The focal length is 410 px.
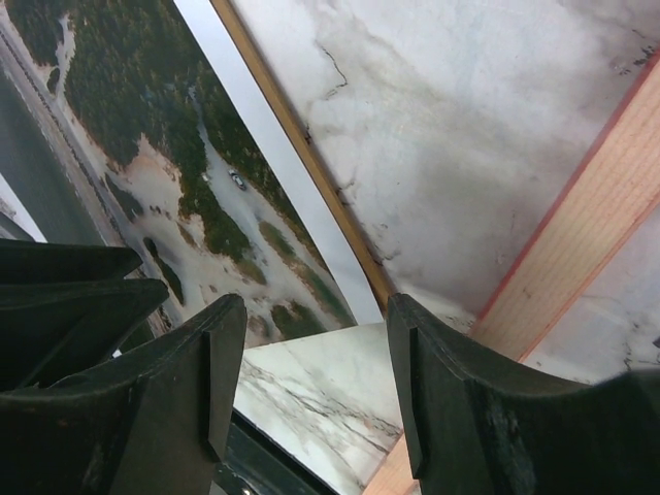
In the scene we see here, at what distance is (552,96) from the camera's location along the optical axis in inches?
4.21

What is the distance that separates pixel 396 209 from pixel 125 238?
0.633 ft

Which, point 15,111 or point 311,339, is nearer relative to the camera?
point 311,339

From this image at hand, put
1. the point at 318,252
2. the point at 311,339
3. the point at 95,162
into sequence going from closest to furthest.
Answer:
1. the point at 318,252
2. the point at 311,339
3. the point at 95,162

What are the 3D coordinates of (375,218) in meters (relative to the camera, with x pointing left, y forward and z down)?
(-0.016, 0.155, -0.012)

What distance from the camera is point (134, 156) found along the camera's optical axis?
0.702 ft

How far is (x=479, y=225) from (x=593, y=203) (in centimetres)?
4.1

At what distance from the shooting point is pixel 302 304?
19.1 cm

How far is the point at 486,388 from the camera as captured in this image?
0.061m

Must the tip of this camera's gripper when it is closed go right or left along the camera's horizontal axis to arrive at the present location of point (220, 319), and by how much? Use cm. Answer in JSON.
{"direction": "left", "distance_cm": 2.6}

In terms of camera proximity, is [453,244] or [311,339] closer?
[453,244]

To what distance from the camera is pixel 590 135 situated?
106mm

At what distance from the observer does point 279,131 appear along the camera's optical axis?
15.4 cm

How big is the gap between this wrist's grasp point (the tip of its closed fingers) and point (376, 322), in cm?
4.2

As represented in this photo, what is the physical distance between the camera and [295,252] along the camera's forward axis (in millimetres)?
179

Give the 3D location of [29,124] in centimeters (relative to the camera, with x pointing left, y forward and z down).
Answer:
(20.0, 26.3, -8.3)

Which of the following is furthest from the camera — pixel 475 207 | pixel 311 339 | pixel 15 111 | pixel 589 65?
pixel 15 111

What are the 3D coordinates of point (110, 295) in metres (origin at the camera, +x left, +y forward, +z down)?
(0.107, 0.195, 0.022)

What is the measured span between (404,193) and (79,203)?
0.237m

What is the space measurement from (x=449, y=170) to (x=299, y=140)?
57 millimetres

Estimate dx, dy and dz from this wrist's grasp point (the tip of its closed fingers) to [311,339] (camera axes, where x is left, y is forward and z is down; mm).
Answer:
(5, 62, 27)

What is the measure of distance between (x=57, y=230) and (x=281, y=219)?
9.34 inches

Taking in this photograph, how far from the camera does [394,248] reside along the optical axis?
0.156 metres

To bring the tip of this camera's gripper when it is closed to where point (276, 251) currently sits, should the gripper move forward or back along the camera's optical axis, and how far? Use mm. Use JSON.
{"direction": "forward", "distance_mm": 36}

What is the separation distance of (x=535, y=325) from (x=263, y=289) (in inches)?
5.00

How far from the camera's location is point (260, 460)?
32.1cm

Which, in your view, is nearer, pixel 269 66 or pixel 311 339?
pixel 269 66
